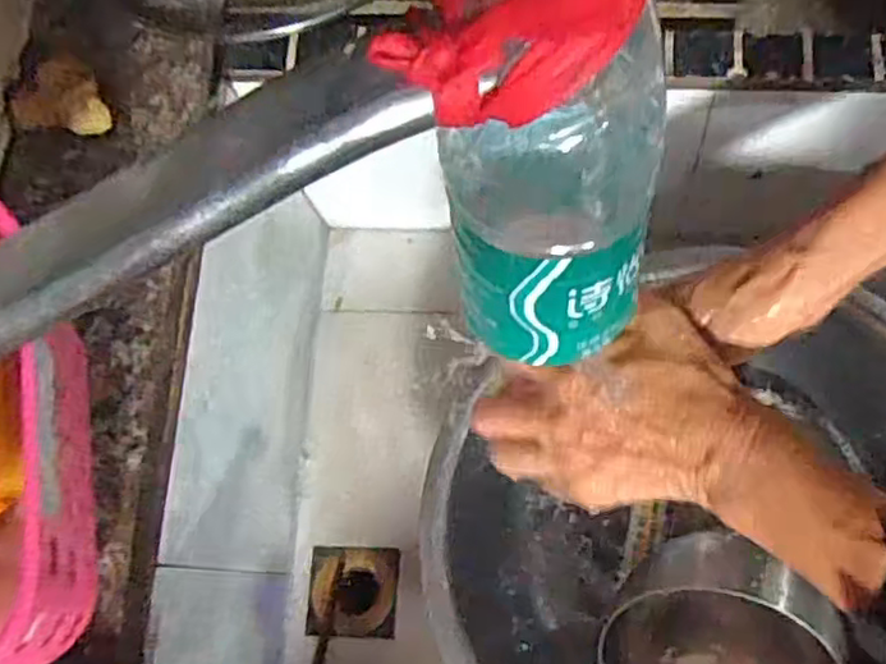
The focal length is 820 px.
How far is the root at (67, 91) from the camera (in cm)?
44.2
